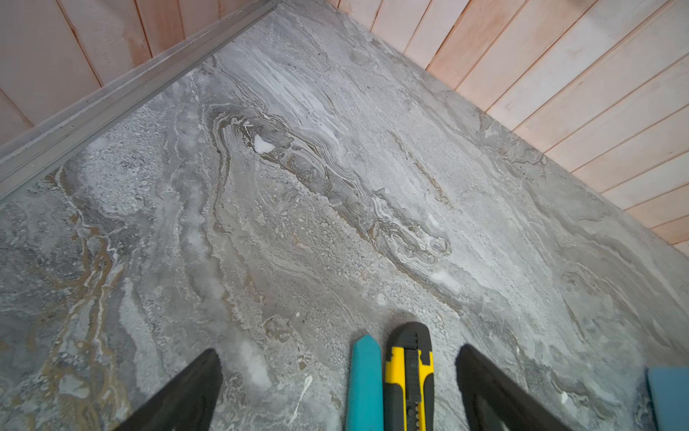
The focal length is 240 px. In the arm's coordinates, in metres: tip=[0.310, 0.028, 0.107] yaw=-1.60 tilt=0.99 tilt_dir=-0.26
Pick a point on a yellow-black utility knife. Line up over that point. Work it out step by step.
Yellow-black utility knife: pixel (409, 376)
Going straight down, the gripper lands at: (291, 360)
Error right in the picture ≈ 0.088 m
Error up in the picture ≈ -0.011 m
Picture right, in the arm's axes = (cos(yaw), sin(yaw)) = (cos(-1.60), sin(-1.60)) = (-0.029, -1.000)
Picture up, in the arm's axes = (-sin(yaw), cos(yaw)) = (1.000, -0.029)
Move = error right * picture right + error up * picture up = 0.088 * (-0.029, -1.000) + (-0.011) * (1.000, -0.029) = (-0.014, -0.088) m
Target = tip + move = (0.310, 0.028) + (-0.014, -0.088) = (0.296, -0.060) m
Distance to move = sqrt((-0.014)^2 + (-0.088)^2) = 0.089 m
Already lined up (within 0.02 m)? 0.089 >= 0.02, so no
